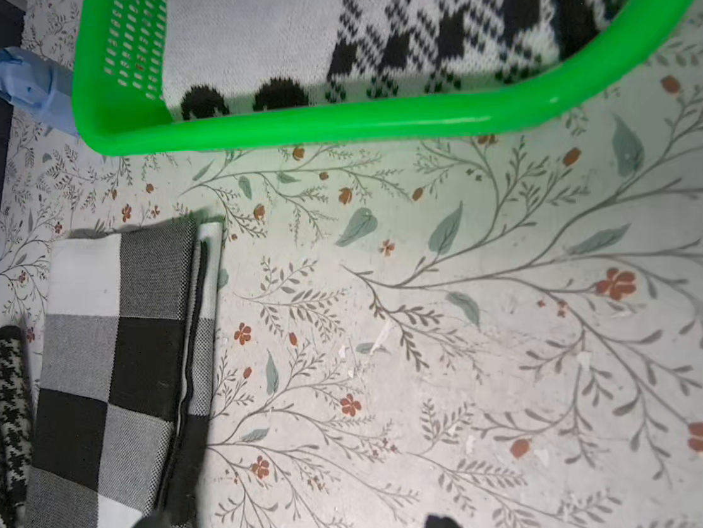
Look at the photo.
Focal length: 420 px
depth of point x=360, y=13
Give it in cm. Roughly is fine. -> 27
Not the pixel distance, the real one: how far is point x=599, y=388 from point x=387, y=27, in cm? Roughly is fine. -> 22
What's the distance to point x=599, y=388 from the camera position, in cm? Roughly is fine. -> 23
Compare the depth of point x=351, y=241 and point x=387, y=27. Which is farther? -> point x=351, y=241
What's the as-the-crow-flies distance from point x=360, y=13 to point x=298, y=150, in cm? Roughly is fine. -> 10
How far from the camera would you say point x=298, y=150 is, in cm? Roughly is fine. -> 34
